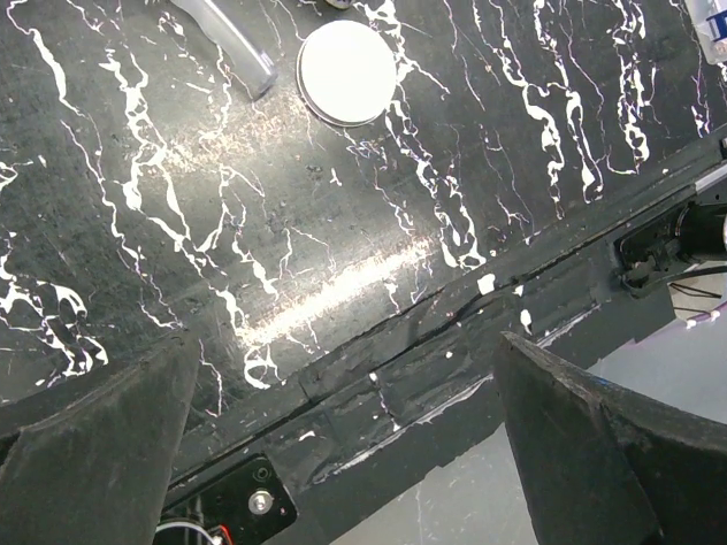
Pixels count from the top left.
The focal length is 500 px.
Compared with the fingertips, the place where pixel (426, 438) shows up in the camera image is lower.
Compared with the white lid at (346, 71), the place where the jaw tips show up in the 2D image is lower.
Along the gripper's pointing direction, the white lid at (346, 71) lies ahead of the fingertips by 31 cm.
